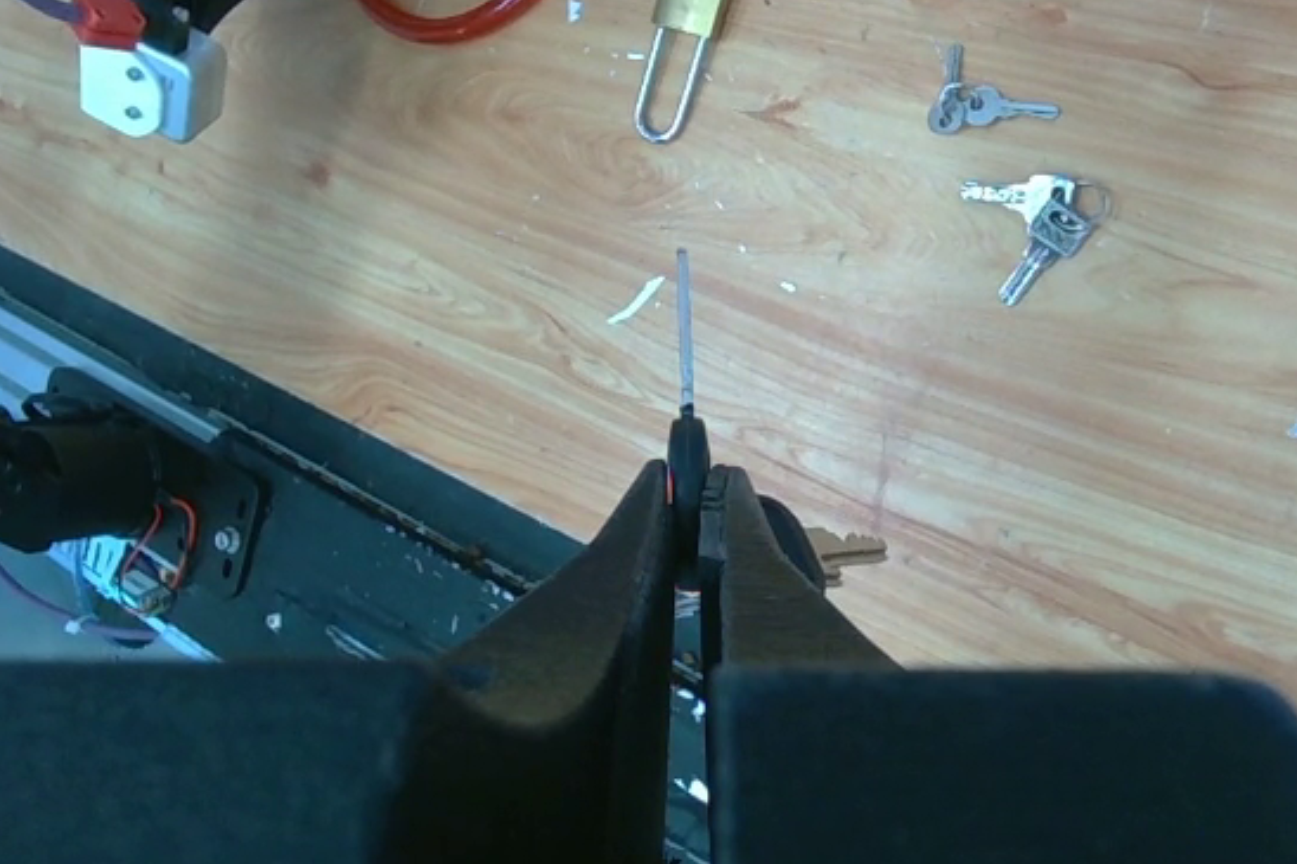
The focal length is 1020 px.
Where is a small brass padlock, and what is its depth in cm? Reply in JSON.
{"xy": [689, 8], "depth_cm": 41.9}
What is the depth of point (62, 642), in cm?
63.1
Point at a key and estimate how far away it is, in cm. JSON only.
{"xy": [1061, 230], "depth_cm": 36.0}
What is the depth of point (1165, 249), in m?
0.349
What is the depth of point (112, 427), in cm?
55.7
